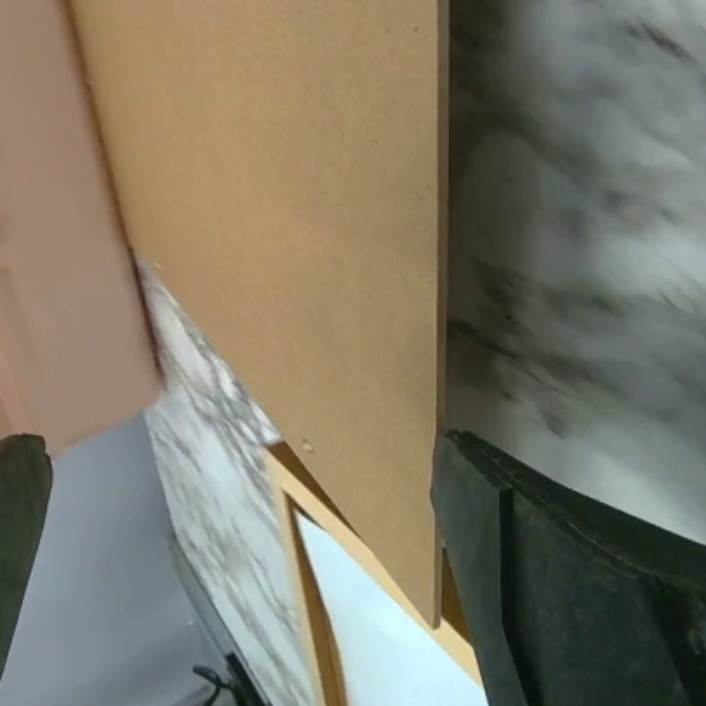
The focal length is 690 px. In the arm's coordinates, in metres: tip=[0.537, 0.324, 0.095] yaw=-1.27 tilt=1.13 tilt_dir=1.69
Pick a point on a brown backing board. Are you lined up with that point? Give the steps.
Brown backing board: at (259, 63)
Going straight down, the gripper lands at: (398, 385)
Error right in the image ~ -0.078 m
Error up in the image ~ 0.052 m
Image right, in the arm's axes = (cos(yaw), sin(yaw)) = (cos(-1.27), sin(-1.27)) = (0.296, -0.955)
Image up, in the arm's axes = (-sin(yaw), cos(yaw)) = (0.955, 0.296)
Move = error right * image right + error up * image up = -0.078 * (0.296, -0.955) + 0.052 * (0.955, 0.296) = (0.027, 0.090) m
Goal = tip + move = (0.537, 0.324) + (0.027, 0.090) = (0.564, 0.414) m
Distance to move = sqrt(0.027**2 + 0.090**2) = 0.094 m
Lined up (within 0.02 m)? 0.094 >= 0.02, so no
